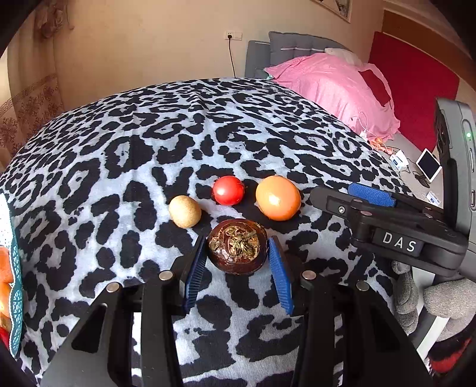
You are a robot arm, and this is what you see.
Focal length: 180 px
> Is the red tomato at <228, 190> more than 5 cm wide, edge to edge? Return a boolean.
false
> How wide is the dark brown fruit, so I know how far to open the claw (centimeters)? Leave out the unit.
4
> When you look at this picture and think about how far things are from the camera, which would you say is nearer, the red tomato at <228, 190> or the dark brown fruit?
dark brown fruit
